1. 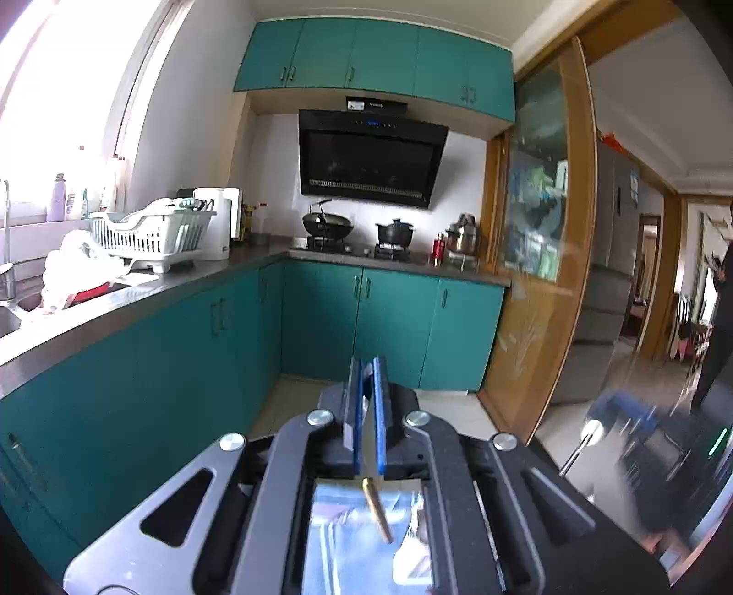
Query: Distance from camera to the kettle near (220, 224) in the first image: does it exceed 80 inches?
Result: no
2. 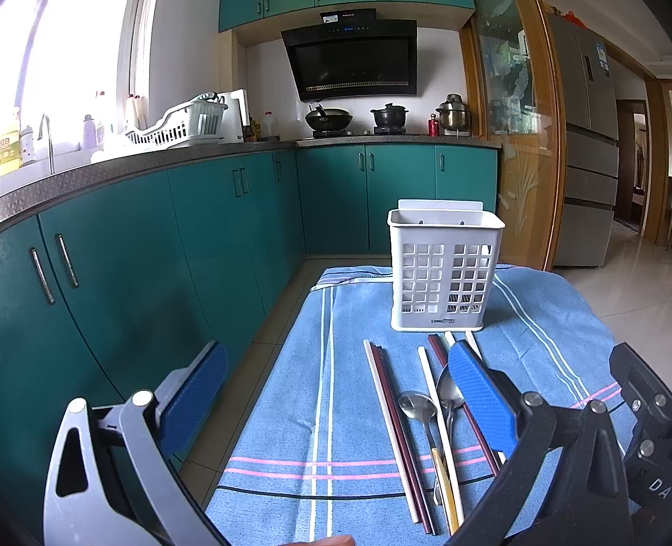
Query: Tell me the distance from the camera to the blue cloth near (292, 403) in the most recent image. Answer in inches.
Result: 10.7 inches
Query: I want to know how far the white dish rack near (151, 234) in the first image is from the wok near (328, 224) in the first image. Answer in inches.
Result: 42.6 inches
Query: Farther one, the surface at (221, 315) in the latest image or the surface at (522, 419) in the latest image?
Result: the surface at (221, 315) in the latest image
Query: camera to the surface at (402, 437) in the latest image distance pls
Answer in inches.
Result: 8.6 inches
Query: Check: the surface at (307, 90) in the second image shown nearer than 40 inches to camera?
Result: no
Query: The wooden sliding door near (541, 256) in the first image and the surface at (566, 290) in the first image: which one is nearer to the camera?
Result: the surface at (566, 290) in the first image
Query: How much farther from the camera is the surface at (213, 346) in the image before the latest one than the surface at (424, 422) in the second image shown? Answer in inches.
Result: 20.8 inches
